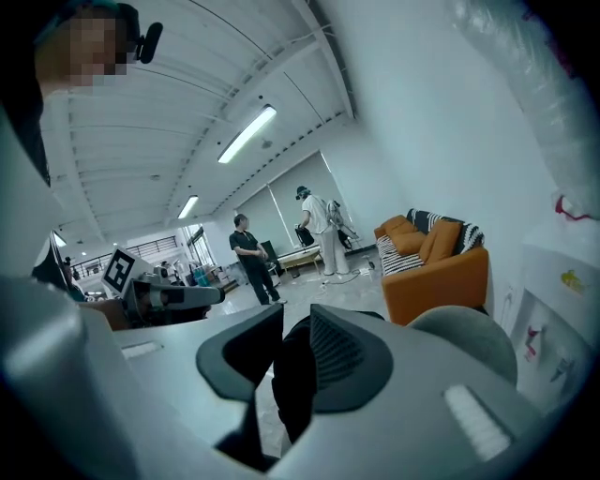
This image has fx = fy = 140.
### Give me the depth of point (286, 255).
420.2 centimeters

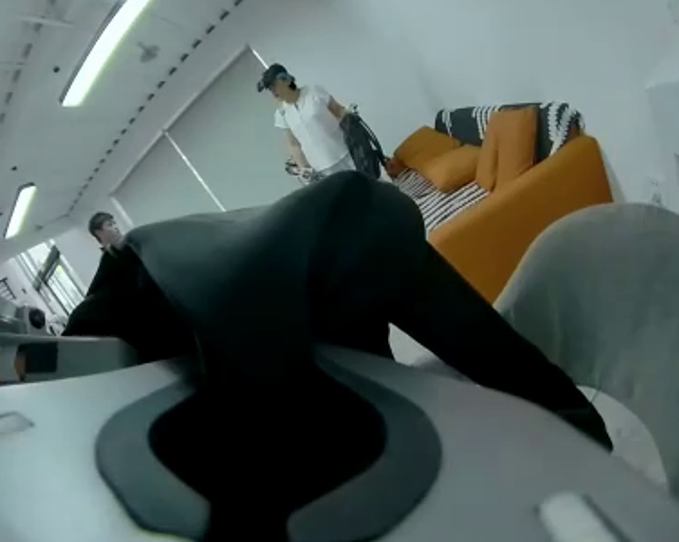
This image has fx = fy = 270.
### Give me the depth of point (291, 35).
222.4 centimeters

